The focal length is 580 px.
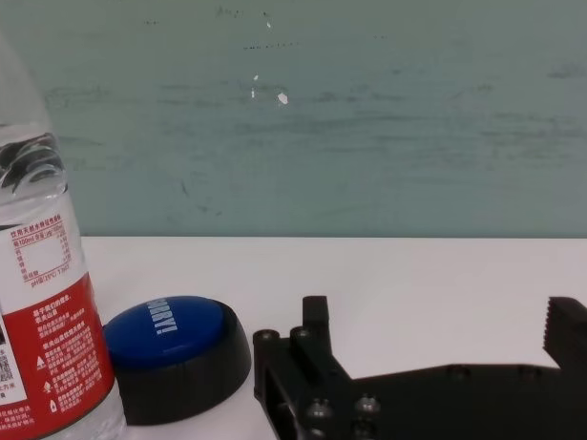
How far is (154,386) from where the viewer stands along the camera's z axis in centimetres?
27.7

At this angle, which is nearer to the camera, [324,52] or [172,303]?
[172,303]

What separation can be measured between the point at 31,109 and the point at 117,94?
0.319m

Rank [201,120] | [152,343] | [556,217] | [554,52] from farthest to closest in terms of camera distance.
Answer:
[201,120]
[556,217]
[554,52]
[152,343]

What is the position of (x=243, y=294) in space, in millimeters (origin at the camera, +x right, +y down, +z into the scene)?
(-36, 54, 421)

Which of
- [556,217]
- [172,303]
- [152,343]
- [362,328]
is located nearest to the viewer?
[152,343]

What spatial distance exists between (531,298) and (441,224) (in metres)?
0.123

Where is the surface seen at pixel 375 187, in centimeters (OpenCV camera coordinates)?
(6.9, -2.7, 48.8)

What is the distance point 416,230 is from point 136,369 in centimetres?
28.8

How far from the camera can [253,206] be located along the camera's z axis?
0.526 metres

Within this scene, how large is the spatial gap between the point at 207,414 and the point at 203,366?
25 millimetres

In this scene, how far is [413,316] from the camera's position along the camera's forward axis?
366 mm

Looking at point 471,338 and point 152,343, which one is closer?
point 152,343

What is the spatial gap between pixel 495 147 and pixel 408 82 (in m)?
0.084

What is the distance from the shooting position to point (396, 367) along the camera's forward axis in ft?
1.033

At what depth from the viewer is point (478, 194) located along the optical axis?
46.7cm

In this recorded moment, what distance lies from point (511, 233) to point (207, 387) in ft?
0.973

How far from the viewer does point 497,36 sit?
423mm

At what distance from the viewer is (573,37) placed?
411mm

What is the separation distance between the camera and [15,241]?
206mm

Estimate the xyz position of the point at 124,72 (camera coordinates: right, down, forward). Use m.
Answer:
(-0.149, -0.130, 0.515)

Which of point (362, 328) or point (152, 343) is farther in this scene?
point (362, 328)

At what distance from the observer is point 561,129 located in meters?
0.435
